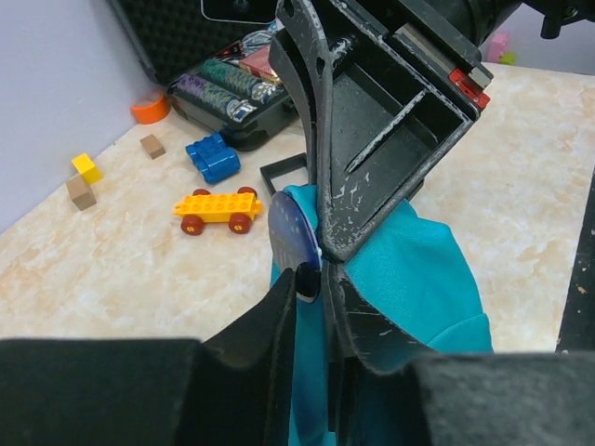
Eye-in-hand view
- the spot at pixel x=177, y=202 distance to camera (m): 0.58
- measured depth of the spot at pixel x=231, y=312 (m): 0.44
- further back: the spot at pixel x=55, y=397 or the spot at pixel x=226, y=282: spot at pixel x=226, y=282
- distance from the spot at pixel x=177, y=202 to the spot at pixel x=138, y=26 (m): 0.29
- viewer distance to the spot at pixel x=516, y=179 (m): 0.49
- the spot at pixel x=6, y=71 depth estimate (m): 0.55
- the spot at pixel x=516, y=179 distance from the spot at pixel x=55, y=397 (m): 0.55
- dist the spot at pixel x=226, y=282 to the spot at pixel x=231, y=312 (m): 0.04
